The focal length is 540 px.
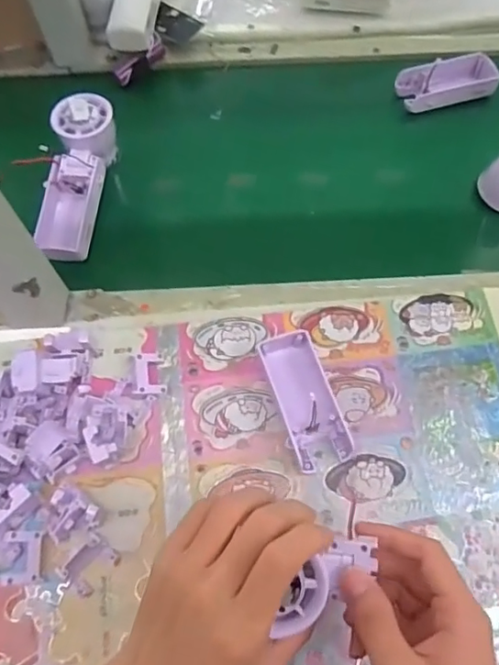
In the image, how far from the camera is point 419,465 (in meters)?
0.41

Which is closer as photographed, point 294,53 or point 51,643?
point 51,643

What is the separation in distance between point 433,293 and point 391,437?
0.14 m

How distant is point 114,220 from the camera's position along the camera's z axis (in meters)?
0.54

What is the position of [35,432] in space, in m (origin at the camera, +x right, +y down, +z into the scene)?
(-0.157, 0.074, 0.400)

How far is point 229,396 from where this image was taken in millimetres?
443

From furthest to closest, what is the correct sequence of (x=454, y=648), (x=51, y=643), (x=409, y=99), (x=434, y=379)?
(x=409, y=99) → (x=434, y=379) → (x=51, y=643) → (x=454, y=648)

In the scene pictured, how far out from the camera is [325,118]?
1.916 ft

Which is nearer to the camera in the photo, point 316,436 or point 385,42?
point 316,436

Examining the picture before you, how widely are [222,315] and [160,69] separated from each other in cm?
33.7

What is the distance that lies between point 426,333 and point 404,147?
0.741ft

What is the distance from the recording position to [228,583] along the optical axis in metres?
0.26

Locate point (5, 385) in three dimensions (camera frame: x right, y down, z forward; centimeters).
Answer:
(-18.5, 4.1, 41.6)

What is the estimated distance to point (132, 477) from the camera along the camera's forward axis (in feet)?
1.37

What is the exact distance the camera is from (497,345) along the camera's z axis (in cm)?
45.0

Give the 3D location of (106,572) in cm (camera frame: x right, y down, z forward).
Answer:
(-10.3, 17.3, 38.9)

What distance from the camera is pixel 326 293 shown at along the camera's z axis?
48.0 cm

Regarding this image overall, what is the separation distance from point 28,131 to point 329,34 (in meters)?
0.38

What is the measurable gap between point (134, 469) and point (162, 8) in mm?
537

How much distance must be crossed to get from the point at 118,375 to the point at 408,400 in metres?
0.24

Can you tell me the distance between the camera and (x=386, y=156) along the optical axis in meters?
0.56

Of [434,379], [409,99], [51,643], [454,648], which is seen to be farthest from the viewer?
[409,99]

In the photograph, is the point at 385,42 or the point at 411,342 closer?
the point at 411,342
